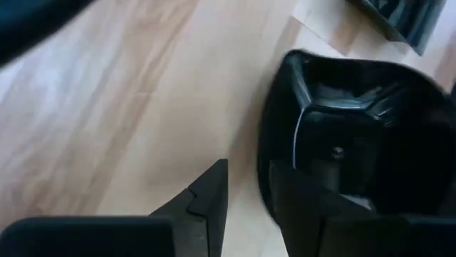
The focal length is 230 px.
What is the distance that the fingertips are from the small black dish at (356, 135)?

6.2 cm.

